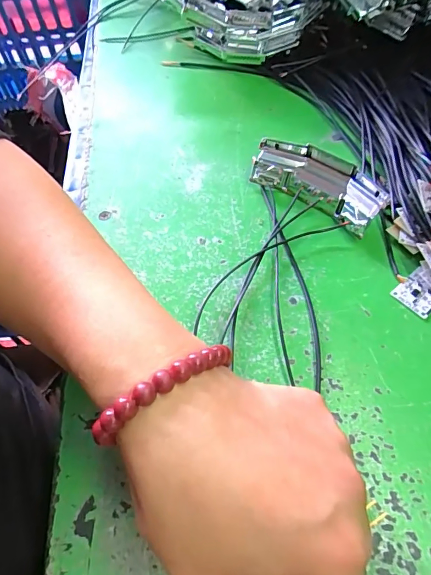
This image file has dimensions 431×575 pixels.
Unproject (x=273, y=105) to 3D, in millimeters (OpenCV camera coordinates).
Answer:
(53, -165, 372)

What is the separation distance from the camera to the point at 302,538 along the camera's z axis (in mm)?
132

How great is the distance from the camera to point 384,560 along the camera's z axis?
0.188 metres

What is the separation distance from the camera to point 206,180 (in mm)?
326

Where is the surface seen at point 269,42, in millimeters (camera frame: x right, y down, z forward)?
(52, -232, 386)

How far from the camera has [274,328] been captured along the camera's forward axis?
0.827 feet

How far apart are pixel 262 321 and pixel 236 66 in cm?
28.4

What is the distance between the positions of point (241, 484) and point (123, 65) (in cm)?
43.0

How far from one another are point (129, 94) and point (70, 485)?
0.342 meters

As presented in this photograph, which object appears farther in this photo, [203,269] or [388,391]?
[203,269]

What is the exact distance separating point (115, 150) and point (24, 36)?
0.662 m

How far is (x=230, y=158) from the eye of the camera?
33.9cm

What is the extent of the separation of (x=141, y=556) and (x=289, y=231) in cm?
21.0

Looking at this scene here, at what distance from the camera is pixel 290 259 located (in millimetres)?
278

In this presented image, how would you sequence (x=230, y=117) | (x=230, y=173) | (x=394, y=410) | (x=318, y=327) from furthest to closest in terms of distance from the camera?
(x=230, y=117) > (x=230, y=173) > (x=318, y=327) > (x=394, y=410)

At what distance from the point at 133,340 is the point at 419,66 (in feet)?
1.171

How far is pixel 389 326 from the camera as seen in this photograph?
25.0 centimetres

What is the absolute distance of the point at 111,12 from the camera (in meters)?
0.476

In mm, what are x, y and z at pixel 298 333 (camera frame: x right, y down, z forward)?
(50, 27, 248)

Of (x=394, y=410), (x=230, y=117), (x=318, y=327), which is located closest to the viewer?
(x=394, y=410)

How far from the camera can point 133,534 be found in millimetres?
196

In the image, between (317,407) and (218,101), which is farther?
(218,101)

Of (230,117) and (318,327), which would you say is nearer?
(318,327)
